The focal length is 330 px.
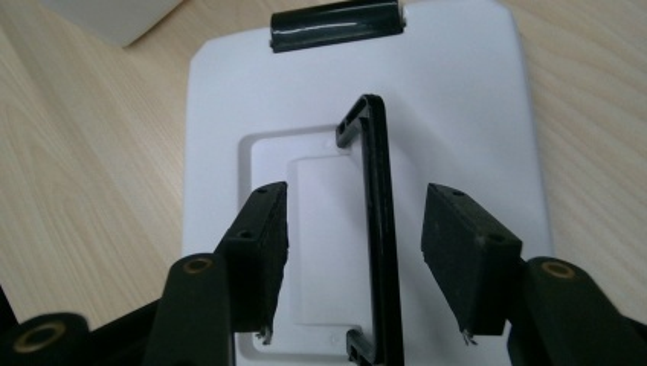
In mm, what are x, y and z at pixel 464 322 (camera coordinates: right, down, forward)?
(33, 32, 76)

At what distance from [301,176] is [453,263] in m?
0.098

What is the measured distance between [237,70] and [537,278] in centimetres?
16.6

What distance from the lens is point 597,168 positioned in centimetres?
16.4

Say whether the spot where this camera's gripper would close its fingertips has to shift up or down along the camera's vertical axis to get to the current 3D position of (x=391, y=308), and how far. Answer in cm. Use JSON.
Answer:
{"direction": "down", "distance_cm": 2.7}

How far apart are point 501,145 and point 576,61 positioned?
0.242 ft

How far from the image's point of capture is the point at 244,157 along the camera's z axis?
0.569 feet

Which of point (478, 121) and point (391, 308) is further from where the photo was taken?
point (478, 121)

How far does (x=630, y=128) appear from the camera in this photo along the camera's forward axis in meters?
0.164

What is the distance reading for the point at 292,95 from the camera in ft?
0.563

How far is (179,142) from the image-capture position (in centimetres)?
21.2

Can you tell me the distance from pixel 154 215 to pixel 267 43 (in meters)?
0.126

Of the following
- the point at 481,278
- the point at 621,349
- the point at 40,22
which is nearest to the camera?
the point at 621,349

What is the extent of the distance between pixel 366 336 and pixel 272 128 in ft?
0.360

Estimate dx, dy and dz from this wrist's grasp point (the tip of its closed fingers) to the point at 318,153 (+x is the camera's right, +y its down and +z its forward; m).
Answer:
(-0.011, -0.021, 0.056)

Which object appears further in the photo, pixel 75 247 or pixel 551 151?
pixel 75 247

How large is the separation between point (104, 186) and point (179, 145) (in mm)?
59

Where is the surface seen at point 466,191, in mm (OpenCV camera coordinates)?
(65, 4, 151)

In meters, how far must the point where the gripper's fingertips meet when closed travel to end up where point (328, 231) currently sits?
0.051

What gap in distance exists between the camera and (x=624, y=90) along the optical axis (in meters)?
0.167

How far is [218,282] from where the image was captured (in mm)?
63

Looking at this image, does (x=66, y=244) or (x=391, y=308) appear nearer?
(x=391, y=308)

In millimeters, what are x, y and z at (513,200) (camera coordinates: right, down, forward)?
(85, 8, 147)

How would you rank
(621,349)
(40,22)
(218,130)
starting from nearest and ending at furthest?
(621,349), (218,130), (40,22)

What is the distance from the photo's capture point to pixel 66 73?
9.39 inches

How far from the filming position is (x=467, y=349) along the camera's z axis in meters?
0.141

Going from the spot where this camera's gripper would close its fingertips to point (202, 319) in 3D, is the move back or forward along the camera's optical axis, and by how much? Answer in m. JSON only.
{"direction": "back", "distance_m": 0.058}
